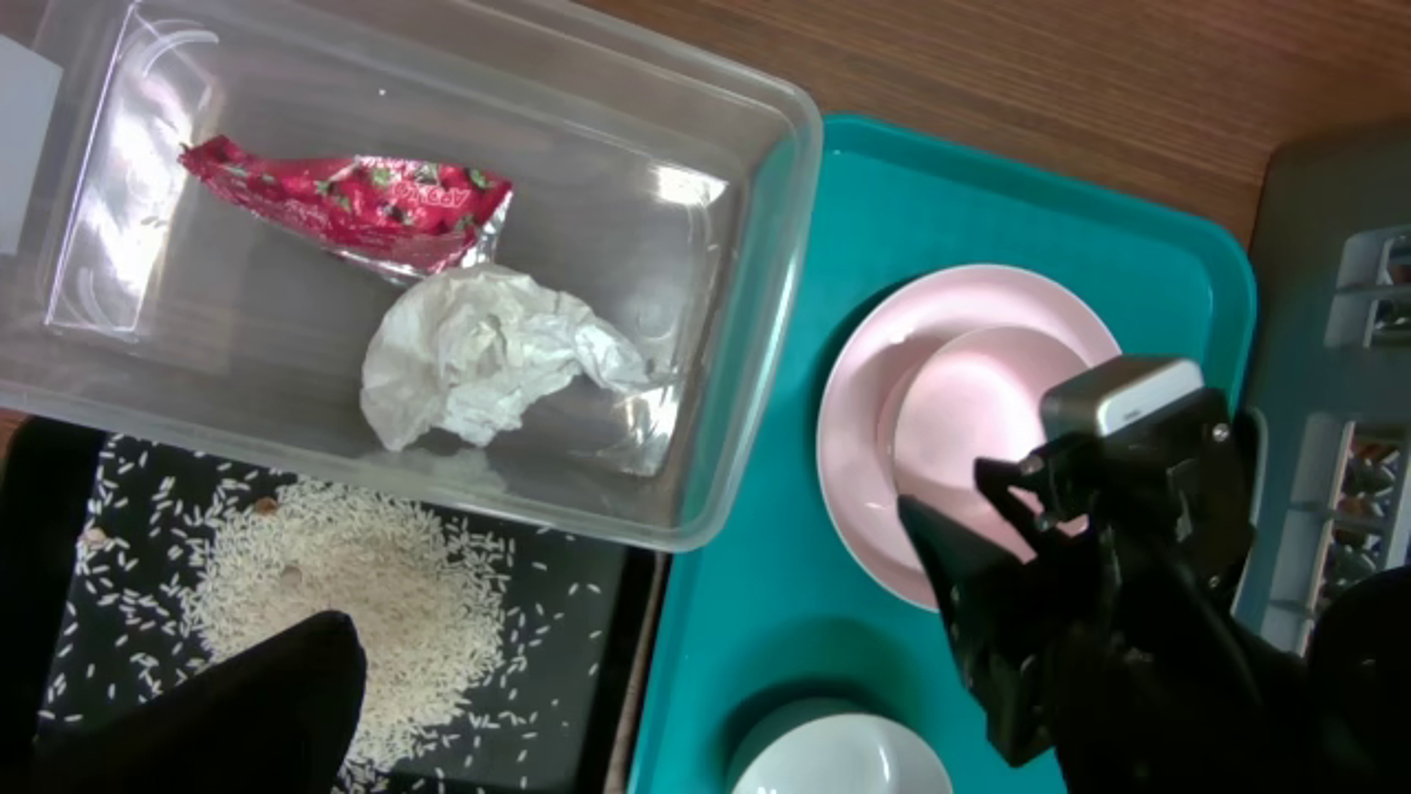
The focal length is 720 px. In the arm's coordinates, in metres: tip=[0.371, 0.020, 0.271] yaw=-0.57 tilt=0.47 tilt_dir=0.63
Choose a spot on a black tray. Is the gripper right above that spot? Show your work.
Black tray: pixel (569, 684)
Spot straight below the gripper: (608, 455)
Offset right in the image ≈ -0.019 m
Offset up in the image ≈ -0.118 m
Image right, in the arm's axes = (cos(yaw), sin(yaw)) = (cos(-0.57), sin(-0.57)) = (0.842, -0.540)
Image up, in the arm's axes = (-sin(yaw), cos(yaw)) = (0.540, 0.842)
Move = offset right × image right + offset up × image up = -0.019 × (0.842, -0.540) + (-0.118) × (0.540, 0.842) = (-0.080, -0.089) m
New position = tip + move = (0.371, 0.020) + (-0.080, -0.089) = (0.291, -0.069) m
Length of the move = √((-0.080)² + (-0.089)²) = 0.120 m
Lined up (within 0.02 m)? 0.120 ≥ 0.02, so no
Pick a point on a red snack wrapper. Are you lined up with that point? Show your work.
Red snack wrapper: pixel (400, 212)
Spot straight below the gripper: (608, 455)
Offset right in the image ≈ -0.097 m
Offset up in the image ≈ 0.114 m
Image right, in the arm's axes = (cos(yaw), sin(yaw)) = (cos(-0.57), sin(-0.57)) = (0.842, -0.540)
Image up, in the arm's axes = (-sin(yaw), cos(yaw)) = (0.540, 0.842)
Move = offset right × image right + offset up × image up = -0.097 × (0.842, -0.540) + 0.114 × (0.540, 0.842) = (-0.020, 0.148) m
New position = tip + move = (0.371, 0.020) + (-0.020, 0.148) = (0.351, 0.168) m
Length of the move = √((-0.020)² + 0.148²) = 0.149 m
Lined up (within 0.02 m)? 0.149 ≥ 0.02, so no
